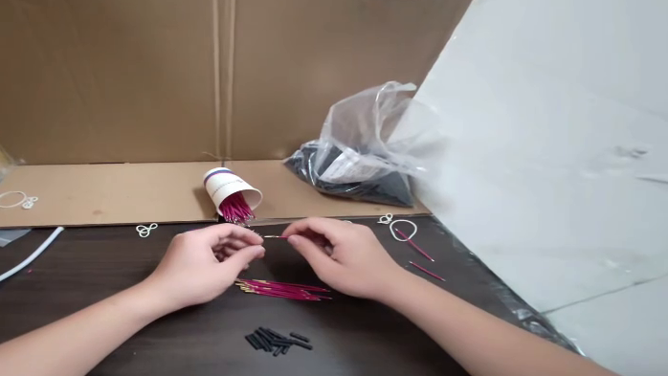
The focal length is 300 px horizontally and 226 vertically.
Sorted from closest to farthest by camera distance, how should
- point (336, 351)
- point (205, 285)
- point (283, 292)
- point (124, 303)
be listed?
point (124, 303)
point (205, 285)
point (336, 351)
point (283, 292)

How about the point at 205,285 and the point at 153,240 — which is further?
the point at 153,240

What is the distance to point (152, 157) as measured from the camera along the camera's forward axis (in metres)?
0.507

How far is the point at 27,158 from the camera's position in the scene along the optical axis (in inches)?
16.58

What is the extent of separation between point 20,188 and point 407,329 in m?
0.627

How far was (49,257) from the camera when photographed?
0.989ft

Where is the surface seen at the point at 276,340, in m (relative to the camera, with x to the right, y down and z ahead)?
(-0.055, 0.211, 0.298)

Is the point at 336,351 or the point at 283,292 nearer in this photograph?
the point at 336,351

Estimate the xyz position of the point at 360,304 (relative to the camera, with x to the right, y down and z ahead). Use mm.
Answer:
(31, 182, 373)

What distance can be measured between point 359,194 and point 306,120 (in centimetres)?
20.1

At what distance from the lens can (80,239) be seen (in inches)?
13.29

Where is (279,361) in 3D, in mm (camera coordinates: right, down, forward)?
(-49, 228, 281)

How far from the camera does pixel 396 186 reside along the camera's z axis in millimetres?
536

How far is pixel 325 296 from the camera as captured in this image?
36.8 cm

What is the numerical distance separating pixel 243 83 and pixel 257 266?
36.0cm

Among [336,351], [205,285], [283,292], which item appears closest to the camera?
[205,285]

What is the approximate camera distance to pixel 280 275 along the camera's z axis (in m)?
0.379

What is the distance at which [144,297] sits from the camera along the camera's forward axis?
0.756 ft

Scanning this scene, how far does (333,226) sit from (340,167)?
0.157 metres

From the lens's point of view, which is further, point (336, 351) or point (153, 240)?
point (153, 240)

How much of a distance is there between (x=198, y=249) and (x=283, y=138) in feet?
1.223

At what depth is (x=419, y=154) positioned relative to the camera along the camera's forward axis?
1.873 feet

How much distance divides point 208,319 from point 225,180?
0.822 feet
